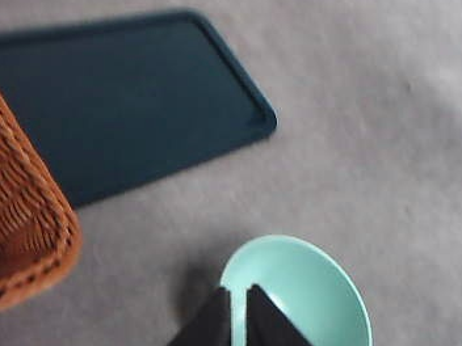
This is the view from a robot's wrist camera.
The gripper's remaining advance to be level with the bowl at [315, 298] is 28.0 cm.
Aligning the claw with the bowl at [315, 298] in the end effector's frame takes 5.6 cm to the right and 18.4 cm down.
